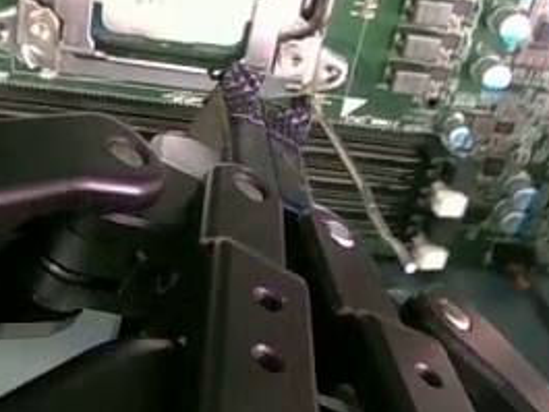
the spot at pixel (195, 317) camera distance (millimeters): 89
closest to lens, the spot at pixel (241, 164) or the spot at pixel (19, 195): spot at pixel (19, 195)
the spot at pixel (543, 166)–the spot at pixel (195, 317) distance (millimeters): 199
